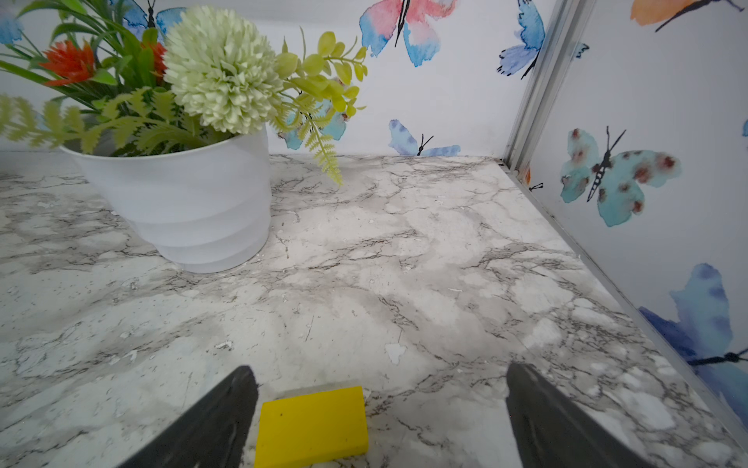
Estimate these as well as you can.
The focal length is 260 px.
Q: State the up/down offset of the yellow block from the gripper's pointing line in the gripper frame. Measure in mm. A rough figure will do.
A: down by 74
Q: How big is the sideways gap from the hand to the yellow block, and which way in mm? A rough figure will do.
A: left by 37
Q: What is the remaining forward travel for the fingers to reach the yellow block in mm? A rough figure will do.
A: 26
